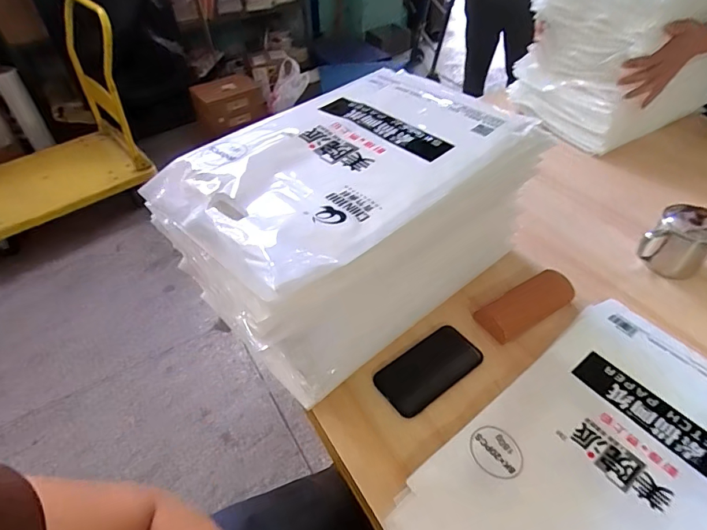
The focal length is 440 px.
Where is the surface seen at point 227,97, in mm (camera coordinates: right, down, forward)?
(-719, -956, 2498)

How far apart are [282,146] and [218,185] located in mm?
104

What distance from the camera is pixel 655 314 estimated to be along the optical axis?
705mm

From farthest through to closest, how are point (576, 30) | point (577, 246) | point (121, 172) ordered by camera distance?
point (121, 172), point (576, 30), point (577, 246)

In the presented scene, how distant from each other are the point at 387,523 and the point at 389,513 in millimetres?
10

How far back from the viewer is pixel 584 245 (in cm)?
76.5

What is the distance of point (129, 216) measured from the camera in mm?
2040

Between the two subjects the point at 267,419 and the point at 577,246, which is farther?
the point at 267,419

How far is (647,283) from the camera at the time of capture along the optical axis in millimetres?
731

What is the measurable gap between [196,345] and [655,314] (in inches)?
54.28

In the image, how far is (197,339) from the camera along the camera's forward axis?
5.209 ft

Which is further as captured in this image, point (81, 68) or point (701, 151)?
point (81, 68)

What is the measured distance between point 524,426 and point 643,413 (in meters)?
0.154

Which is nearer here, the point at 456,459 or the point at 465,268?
the point at 456,459

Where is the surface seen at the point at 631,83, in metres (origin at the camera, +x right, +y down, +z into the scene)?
(0.564, -0.369, 0.889)

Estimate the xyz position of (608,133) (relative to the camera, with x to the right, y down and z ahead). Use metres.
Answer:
(0.549, -0.283, 0.944)

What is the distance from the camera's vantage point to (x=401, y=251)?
1.669 ft

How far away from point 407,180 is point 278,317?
0.718ft

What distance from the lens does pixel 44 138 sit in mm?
2237

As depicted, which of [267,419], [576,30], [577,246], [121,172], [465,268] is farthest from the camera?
[121,172]

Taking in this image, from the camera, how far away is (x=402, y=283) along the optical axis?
21.28 inches

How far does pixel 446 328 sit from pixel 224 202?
365mm

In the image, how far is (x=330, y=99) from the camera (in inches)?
25.92
